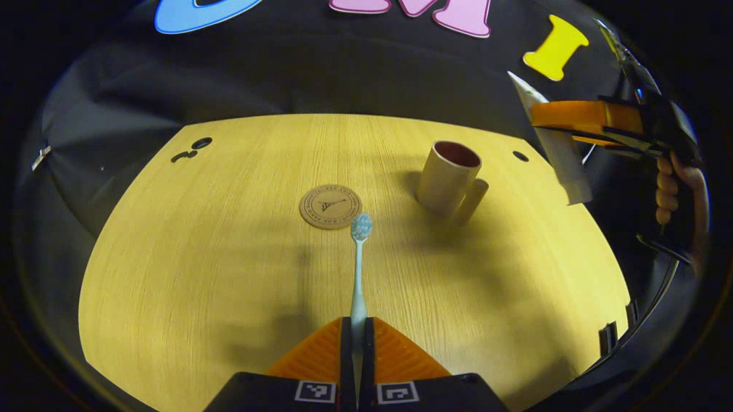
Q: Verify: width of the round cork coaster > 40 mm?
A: Yes
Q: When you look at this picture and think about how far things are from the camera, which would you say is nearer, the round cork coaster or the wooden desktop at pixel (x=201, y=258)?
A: wooden desktop
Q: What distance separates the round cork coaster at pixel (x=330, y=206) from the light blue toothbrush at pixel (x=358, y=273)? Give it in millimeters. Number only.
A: 192
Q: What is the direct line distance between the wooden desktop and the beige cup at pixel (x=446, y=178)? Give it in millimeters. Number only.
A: 347
